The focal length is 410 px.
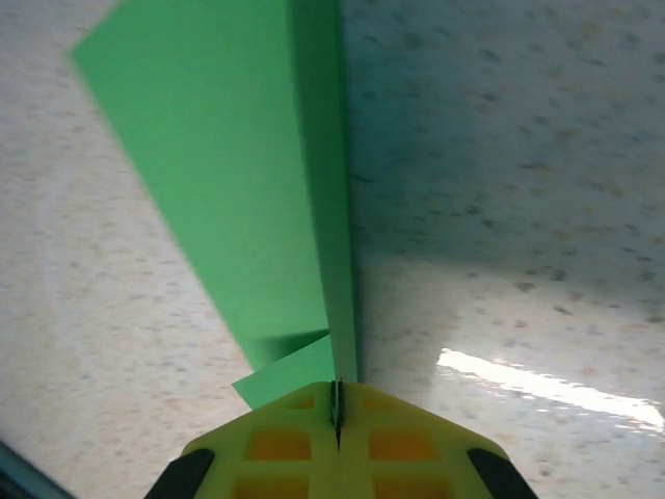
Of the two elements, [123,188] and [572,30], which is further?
[123,188]

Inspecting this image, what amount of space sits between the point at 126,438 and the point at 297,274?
18.8cm

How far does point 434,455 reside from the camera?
0.206 ft

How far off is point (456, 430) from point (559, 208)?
0.072 meters

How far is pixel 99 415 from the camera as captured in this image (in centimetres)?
26.3

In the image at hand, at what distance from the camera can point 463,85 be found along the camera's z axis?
0.115 metres

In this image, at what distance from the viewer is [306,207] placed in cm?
14.2

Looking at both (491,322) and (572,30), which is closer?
(572,30)

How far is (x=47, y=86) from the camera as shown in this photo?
21.3 cm

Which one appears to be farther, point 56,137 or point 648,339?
point 56,137

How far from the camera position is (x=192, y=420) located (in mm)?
214

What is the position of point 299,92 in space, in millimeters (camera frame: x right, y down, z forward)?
(-11, -52, 130)

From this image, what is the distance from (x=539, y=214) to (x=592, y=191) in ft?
0.045

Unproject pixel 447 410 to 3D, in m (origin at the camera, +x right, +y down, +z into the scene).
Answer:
(0.039, 0.054, 0.139)

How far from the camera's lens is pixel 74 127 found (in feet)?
0.686

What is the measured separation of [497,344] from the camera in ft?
0.414

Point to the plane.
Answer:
[249,187]
